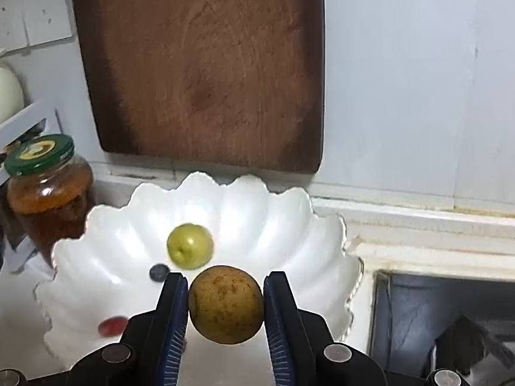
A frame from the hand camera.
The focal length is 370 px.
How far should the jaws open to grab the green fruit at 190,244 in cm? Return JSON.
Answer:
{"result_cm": 4.8}
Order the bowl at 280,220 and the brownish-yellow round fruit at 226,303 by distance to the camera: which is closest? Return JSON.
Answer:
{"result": "brownish-yellow round fruit"}
